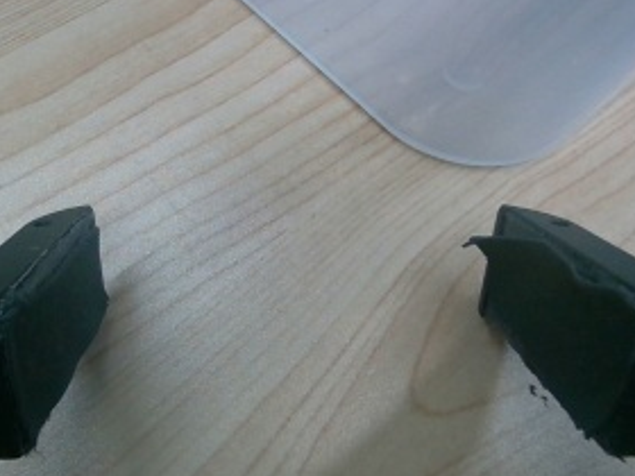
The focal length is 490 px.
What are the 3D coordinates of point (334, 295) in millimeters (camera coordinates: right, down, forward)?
(3, 12, 106)

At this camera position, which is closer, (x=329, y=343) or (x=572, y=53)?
(x=329, y=343)

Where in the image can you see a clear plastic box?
[479, 55]

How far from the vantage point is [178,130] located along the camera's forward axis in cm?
12.0

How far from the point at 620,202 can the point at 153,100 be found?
0.382 feet

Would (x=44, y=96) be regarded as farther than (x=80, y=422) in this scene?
Yes

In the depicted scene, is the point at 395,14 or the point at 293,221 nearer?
the point at 293,221

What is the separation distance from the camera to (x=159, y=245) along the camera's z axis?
10.6cm

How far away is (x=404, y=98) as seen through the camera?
5.14 inches

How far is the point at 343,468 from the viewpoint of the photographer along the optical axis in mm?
92

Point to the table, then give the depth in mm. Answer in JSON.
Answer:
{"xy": [153, 205], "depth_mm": 110}

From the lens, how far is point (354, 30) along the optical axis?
0.139m

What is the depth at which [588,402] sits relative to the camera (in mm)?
73

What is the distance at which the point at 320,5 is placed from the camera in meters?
0.142

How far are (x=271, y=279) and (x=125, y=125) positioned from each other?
0.178 feet

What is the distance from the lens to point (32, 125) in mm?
116

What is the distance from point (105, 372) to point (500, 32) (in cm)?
13.5

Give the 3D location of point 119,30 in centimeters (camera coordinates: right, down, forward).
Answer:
(-5.5, -5.7, 13.1)
